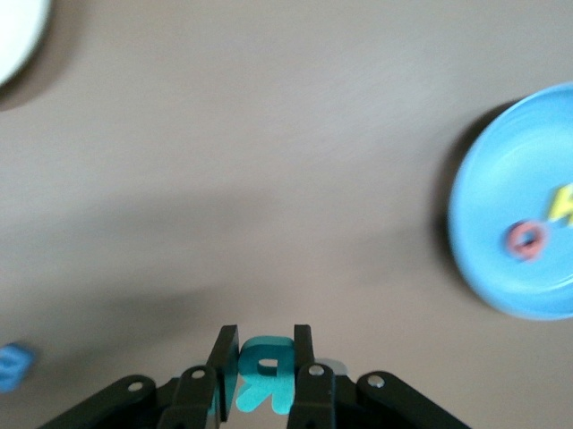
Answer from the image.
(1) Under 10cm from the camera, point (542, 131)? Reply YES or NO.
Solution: NO
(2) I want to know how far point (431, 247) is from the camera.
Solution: approx. 30.8cm
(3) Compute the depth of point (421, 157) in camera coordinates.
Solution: approx. 29.6cm
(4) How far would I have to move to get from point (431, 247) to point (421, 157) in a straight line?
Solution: approx. 8.0cm
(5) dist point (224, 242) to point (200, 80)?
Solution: approx. 13.2cm
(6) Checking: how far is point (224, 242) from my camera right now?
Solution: approx. 29.4cm
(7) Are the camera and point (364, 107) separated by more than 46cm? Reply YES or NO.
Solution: NO
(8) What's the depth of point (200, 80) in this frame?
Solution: approx. 27.3cm
